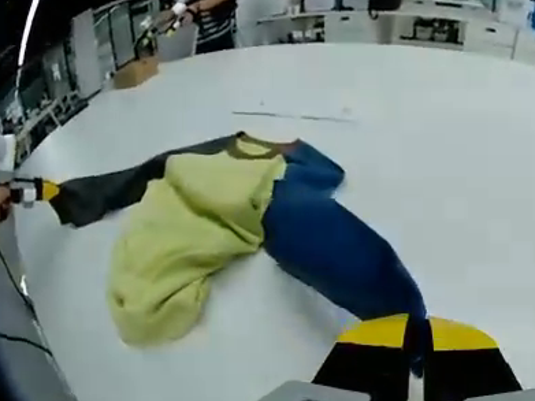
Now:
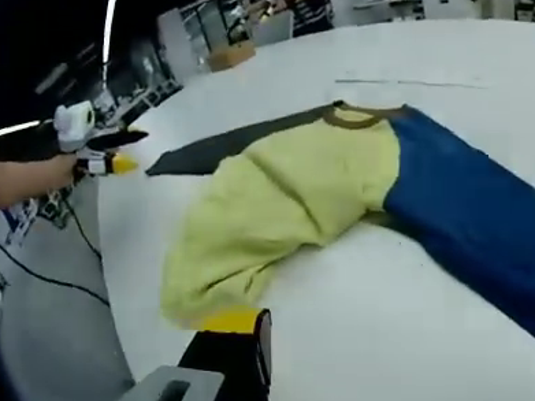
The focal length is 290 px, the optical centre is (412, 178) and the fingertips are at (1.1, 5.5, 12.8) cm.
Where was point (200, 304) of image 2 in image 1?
[157, 318]
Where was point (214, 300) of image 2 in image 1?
[170, 312]
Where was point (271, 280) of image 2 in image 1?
[211, 291]
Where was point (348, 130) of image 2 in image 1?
[250, 160]
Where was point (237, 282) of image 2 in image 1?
[188, 294]
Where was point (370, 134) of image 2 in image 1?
[267, 170]
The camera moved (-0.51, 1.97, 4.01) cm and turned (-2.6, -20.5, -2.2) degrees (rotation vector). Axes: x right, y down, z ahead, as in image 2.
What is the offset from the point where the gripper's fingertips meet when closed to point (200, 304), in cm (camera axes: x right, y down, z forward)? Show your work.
Match in image 1: (157, 318)
Lens distortion: too large to triangulate
Depth by eye ~ 17.5 cm
Right of the camera ~ -17.5 cm
Down from the camera ~ 10.4 cm
From the fingertips = (right, down, depth) - fingertips = (-17.5, 10.4, 17.5) - (1.1, 5.5, 12.8) = (-18.6, 4.9, 4.7) cm
Between the fingers? no
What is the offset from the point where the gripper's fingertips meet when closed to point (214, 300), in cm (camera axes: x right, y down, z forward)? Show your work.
Match in image 1: (170, 312)
Lens distortion: too large to triangulate
Depth by eye ~ 17.6 cm
Right of the camera ~ -15.8 cm
Down from the camera ~ 9.7 cm
From the fingertips = (right, down, depth) - fingertips = (-15.8, 9.7, 17.6) - (1.1, 5.5, 12.8) = (-16.9, 4.2, 4.8) cm
Between the fingers? no
